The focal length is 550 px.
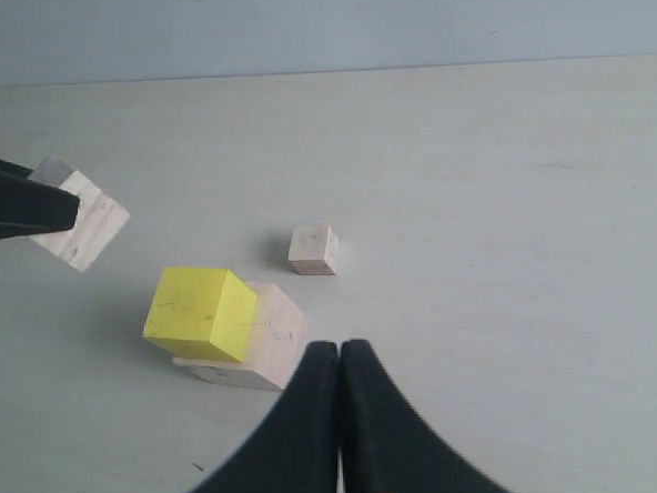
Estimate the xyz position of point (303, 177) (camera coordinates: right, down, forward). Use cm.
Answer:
(-2.9, -8.1, 63.8)

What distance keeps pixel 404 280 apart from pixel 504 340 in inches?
4.25

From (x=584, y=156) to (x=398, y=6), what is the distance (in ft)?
0.817

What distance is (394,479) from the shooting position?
0.069 metres

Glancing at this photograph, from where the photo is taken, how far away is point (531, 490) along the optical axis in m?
0.424

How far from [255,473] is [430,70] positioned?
641mm

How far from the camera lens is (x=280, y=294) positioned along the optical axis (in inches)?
19.63

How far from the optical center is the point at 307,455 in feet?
0.247

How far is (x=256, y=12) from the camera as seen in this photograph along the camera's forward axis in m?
0.642

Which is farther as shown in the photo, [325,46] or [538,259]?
[325,46]

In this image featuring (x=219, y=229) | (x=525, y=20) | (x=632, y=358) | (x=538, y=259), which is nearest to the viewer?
(x=632, y=358)

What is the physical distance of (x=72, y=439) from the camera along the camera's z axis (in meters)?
0.576

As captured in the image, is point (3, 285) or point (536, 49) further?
point (3, 285)

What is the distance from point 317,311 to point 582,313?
241mm

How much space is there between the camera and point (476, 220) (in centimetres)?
54.1

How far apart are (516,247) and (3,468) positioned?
22.46 inches

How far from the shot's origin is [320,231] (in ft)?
1.790

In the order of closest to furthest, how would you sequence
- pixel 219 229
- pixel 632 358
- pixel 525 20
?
pixel 632 358 → pixel 525 20 → pixel 219 229

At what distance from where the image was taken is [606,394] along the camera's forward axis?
1.433 ft

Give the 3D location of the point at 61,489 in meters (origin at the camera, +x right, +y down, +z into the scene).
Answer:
(-0.263, 0.239, 0.554)

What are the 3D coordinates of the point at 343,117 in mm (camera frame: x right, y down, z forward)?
(18, -158, 661)

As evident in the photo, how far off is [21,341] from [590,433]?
611mm

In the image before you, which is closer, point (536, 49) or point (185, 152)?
point (536, 49)
